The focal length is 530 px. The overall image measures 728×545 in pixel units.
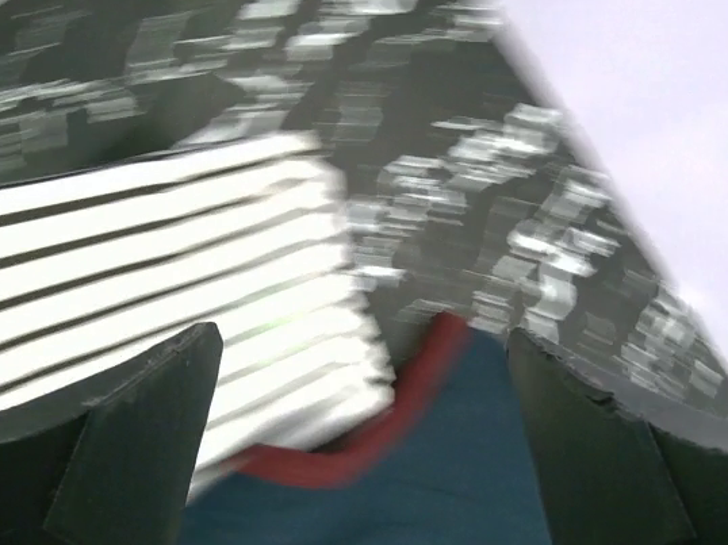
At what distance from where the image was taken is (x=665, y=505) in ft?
0.232

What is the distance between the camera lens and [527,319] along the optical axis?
42.0 centimetres

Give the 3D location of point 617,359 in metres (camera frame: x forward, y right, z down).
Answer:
(0.467, 0.227, 0.078)

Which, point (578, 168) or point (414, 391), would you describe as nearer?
point (414, 391)

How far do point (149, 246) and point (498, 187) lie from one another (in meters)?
0.260

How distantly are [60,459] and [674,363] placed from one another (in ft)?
1.814

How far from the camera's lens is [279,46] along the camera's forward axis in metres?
0.332

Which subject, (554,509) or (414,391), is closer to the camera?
(554,509)

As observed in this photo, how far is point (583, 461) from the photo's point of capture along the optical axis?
0.098 metres

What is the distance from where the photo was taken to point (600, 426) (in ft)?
0.300

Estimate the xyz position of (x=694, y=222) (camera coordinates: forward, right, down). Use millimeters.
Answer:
(423, 270, -41)

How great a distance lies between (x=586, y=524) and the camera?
3.79 inches

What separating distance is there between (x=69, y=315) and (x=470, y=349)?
26.4 centimetres

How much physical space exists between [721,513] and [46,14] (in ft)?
1.122

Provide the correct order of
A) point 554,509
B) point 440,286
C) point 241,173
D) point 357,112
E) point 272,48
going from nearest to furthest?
point 554,509 < point 241,173 < point 272,48 < point 357,112 < point 440,286

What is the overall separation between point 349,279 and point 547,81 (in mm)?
231

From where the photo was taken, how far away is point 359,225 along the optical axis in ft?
1.165

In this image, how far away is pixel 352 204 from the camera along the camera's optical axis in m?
0.353

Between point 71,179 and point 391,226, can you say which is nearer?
point 71,179

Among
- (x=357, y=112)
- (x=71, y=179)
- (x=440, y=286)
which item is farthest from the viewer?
(x=440, y=286)

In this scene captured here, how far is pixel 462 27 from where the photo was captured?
396 millimetres

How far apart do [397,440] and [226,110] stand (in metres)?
0.243

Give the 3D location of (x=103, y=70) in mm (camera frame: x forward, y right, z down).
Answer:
(288, -142, -110)
